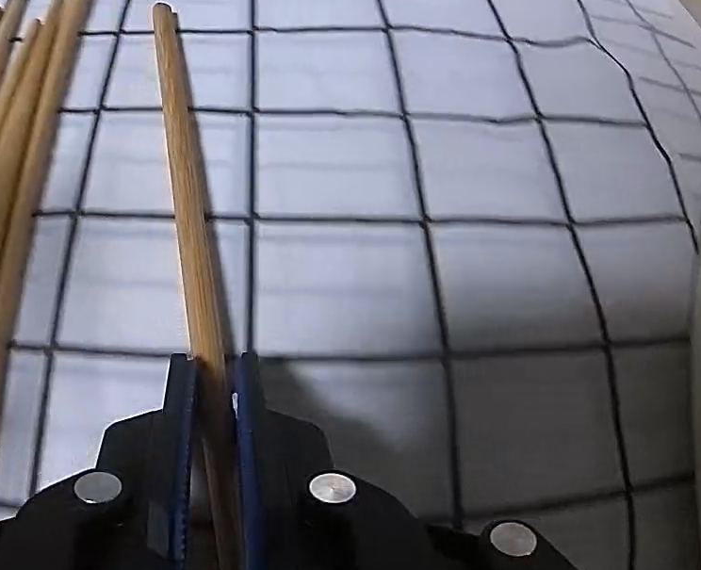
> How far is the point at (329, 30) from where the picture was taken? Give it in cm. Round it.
Depth: 19 cm.
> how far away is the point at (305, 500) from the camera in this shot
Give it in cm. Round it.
Its depth is about 8 cm.
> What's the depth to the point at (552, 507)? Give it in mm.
Approximately 126 mm.
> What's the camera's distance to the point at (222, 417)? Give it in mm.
Depth: 123 mm.
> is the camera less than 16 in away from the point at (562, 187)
yes
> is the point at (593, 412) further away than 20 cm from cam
no
